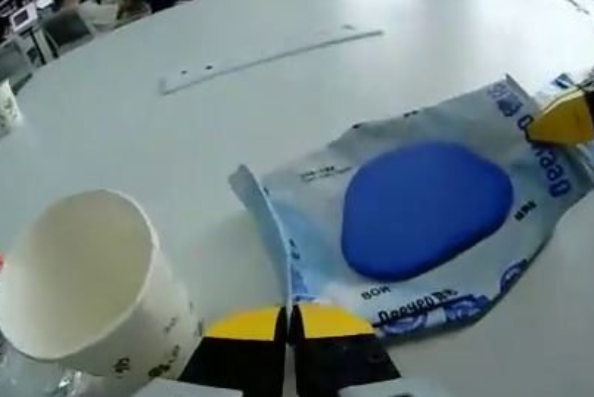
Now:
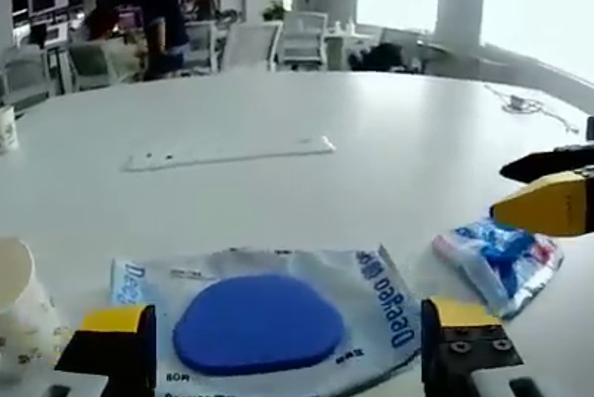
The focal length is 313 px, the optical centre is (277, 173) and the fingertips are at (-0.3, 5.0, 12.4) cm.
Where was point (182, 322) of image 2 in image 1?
[345, 230]
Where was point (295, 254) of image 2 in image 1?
[425, 112]
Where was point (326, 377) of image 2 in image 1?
[521, 235]
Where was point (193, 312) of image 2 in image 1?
[351, 212]
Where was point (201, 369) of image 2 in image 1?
[395, 277]
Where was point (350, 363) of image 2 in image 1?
[532, 216]
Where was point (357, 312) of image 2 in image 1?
[512, 159]
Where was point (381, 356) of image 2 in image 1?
[552, 202]
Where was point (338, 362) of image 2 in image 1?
[519, 218]
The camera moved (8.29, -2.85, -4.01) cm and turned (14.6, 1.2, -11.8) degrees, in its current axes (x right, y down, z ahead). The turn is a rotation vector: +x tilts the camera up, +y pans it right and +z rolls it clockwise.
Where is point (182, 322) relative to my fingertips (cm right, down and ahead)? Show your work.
Match in image 1: (345, 230)
Lens distortion: too large to triangulate
Estimated depth ≈ 18.0 cm
Right of the camera ≈ -6.2 cm
Down from the camera ≈ 9.7 cm
Offset = (right, down, depth) − fingertips = (-6.2, 9.7, 18.0) − (-0.3, 5.0, 12.4) = (-5.9, 4.7, 5.6) cm
Between the fingers? no
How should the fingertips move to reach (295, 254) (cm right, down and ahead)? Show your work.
Match in image 1: (425, 112)
Lens distortion: too large to triangulate
Estimated depth ≈ 24.0 cm
Right of the camera ≈ 1.4 cm
Down from the camera ≈ 6.4 cm
Offset = (right, down, depth) − fingertips = (1.4, 6.4, 24.0) − (-0.3, 5.0, 12.4) = (1.7, 1.4, 11.6) cm
Between the fingers? no
